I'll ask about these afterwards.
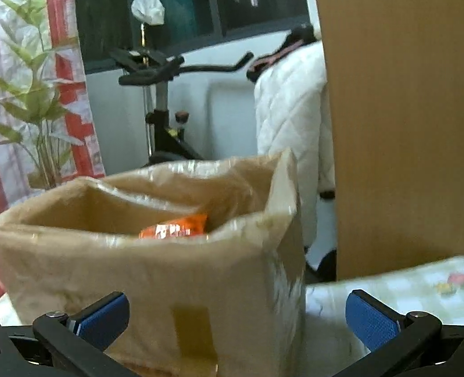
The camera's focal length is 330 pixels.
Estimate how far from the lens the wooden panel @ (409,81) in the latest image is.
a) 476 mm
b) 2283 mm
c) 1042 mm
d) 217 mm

a

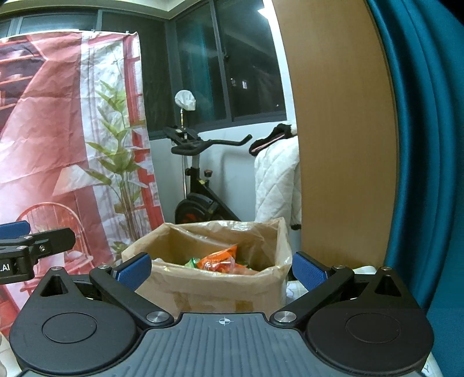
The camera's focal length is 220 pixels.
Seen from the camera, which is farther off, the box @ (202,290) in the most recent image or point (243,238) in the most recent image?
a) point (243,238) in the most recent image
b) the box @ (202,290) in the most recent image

a

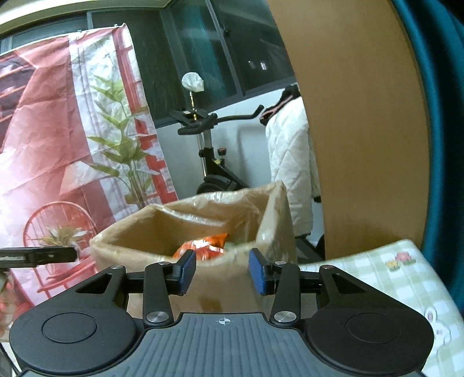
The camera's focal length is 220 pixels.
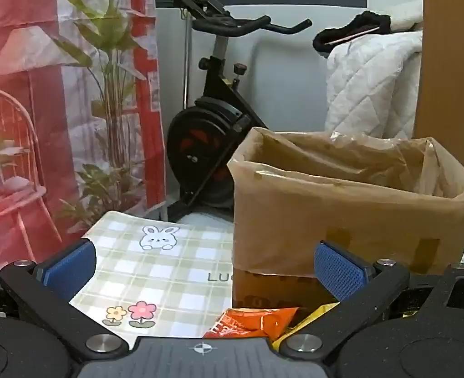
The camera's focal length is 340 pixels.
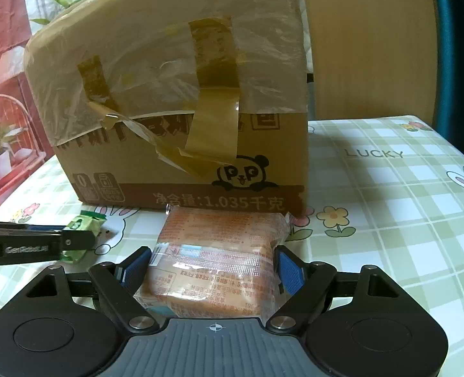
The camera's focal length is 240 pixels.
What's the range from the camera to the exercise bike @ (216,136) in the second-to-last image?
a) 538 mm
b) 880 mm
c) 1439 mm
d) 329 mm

c

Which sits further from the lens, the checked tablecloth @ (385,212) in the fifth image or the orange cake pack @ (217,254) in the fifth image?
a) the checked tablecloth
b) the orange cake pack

a

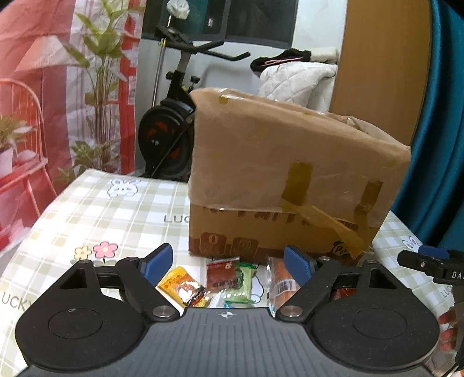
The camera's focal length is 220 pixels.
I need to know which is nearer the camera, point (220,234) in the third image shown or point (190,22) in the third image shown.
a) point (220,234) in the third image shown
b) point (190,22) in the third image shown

a

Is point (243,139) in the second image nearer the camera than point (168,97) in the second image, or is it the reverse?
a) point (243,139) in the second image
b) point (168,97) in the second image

a

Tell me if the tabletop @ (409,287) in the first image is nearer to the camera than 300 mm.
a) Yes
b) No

b

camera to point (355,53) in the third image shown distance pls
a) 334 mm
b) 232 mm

a

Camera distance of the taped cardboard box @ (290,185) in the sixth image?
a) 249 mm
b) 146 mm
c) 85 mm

a

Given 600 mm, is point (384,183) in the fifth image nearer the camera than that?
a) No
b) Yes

b

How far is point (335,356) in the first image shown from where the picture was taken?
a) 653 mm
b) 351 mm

b

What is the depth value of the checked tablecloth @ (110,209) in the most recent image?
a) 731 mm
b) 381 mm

b

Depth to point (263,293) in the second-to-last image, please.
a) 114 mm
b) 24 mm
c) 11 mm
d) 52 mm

a

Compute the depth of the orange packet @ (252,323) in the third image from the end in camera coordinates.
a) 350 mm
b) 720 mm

a

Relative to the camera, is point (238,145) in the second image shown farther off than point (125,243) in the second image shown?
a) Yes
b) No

a

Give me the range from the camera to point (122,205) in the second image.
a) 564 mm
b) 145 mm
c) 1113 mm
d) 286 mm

c

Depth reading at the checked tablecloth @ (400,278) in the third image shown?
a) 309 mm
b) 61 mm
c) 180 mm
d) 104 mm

a

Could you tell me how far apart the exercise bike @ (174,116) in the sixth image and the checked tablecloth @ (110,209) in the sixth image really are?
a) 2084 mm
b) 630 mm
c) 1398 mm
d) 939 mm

d

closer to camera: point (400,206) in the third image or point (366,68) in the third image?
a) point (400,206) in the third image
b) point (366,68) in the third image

b

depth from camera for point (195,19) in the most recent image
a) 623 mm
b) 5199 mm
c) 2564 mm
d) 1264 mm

d

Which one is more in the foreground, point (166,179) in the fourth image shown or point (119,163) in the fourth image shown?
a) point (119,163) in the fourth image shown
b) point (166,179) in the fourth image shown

a

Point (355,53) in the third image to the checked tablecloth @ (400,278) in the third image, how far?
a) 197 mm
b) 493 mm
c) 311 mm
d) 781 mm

b

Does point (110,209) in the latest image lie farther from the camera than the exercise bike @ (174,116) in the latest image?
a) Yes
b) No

b

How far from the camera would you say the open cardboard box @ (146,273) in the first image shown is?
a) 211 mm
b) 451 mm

a

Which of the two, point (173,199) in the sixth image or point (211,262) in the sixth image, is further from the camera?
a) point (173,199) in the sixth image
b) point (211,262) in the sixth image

a

